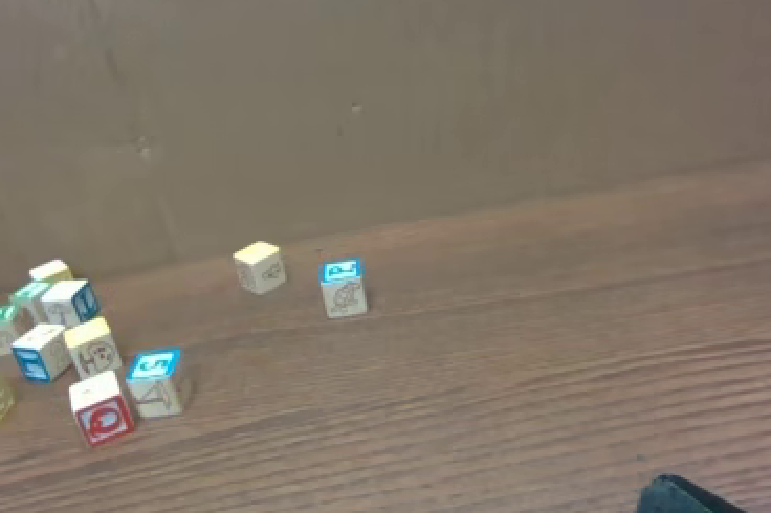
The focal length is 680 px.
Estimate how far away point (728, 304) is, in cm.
40.7
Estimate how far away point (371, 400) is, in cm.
40.1
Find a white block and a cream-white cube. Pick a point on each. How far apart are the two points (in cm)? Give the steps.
White block: at (344, 273), depth ~ 48.2 cm
Cream-white cube: at (260, 269), depth ~ 54.0 cm
Gap in the image plane ~ 6.4 cm
Depth gap = 54.0 - 48.2 = 5.8 cm
Total distance = sqrt(gap in the image plane**2 + depth gap**2) = sqrt(6.4**2 + 5.8**2) = 8.6 cm
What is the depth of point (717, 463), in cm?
30.6
